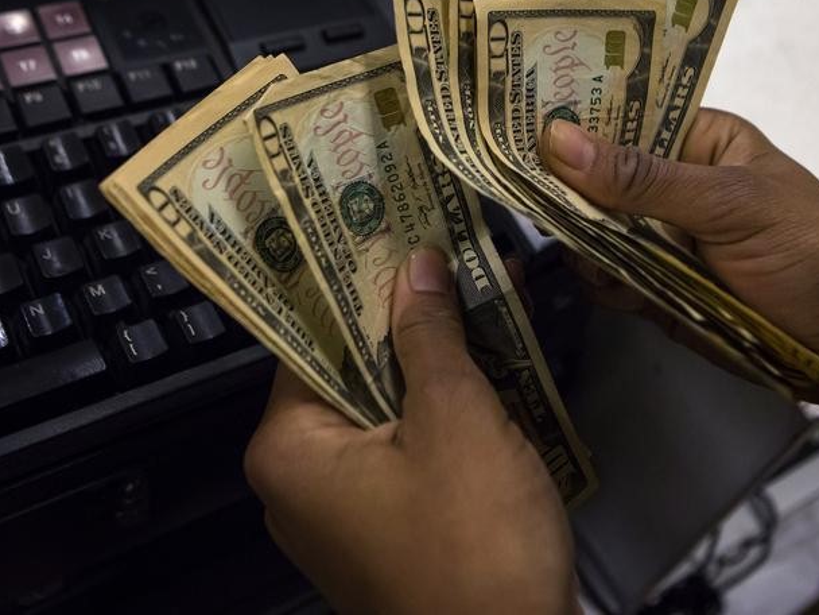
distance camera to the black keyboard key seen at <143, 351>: 35.2 centimetres
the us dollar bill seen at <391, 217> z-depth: 36.9 centimetres
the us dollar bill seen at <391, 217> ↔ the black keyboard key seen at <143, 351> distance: 8.3 centimetres
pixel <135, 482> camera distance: 36.6 centimetres
